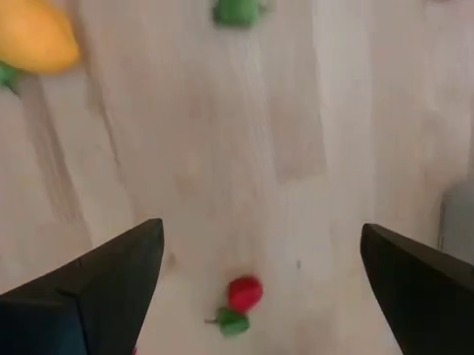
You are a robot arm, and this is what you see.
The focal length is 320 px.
Would the hand remain short of the red berry at 245,286 following a 200 mm forward move along its axis? Return a boolean.
False

What is the fingertip distance to the yellow lemon?
217 mm.

Using the camera on my hand, how far up or down is the red berry at 245,286 from where I point?
Down by 157 mm.

